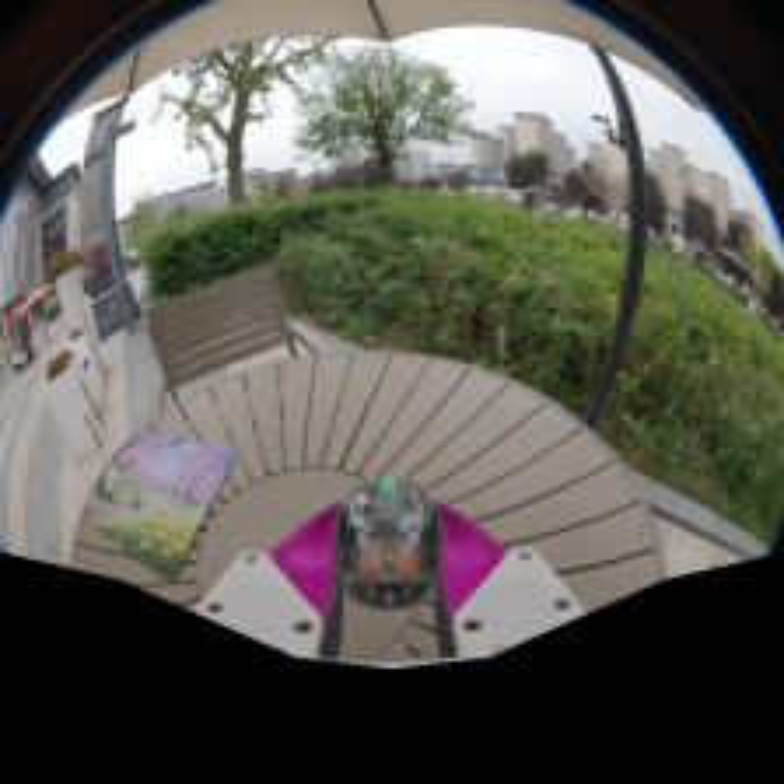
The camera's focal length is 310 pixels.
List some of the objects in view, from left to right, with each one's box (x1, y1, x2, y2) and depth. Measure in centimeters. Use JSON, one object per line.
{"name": "brown slatted bench", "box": [74, 350, 662, 662], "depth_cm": 38.1}
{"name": "brown slatted bench", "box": [147, 266, 318, 420], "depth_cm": 92.3}

